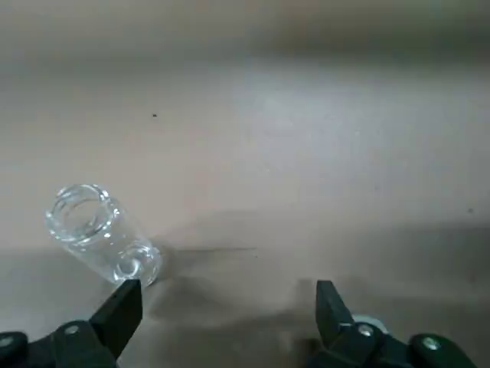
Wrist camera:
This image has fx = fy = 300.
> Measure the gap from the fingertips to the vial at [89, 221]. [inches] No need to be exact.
Around 3 in
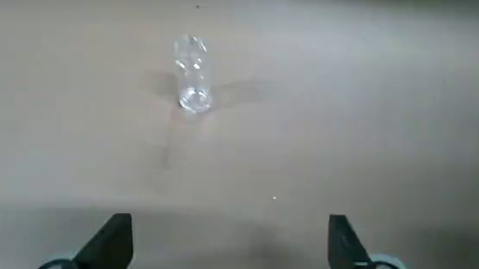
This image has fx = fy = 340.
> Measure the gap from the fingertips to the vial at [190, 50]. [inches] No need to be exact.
Around 9 in
